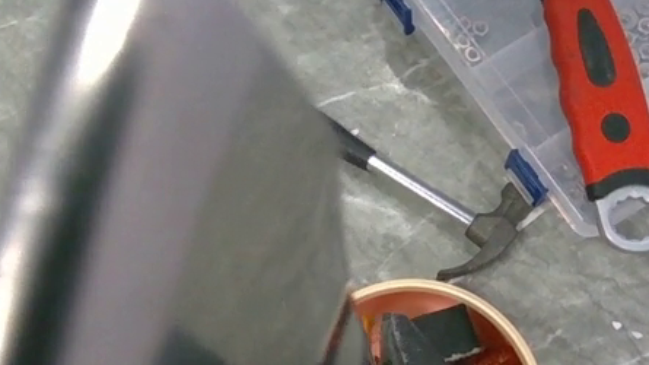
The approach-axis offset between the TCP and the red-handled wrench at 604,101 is 15.3 cm.
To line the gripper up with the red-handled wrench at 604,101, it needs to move 11.9 cm to the right.
